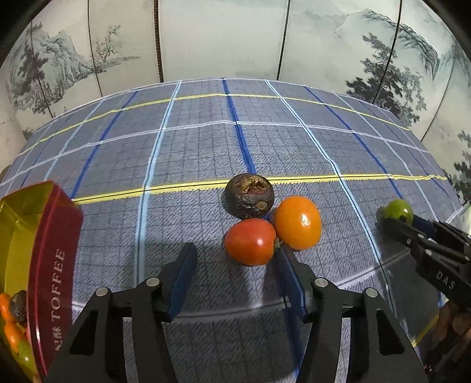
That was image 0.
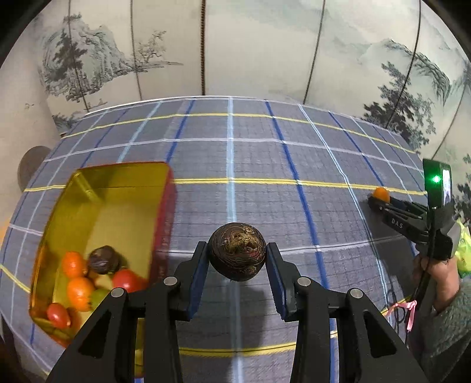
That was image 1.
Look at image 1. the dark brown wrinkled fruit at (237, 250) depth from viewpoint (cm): 10
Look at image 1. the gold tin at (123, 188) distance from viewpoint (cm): 24
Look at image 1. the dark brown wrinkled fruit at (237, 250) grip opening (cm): 3
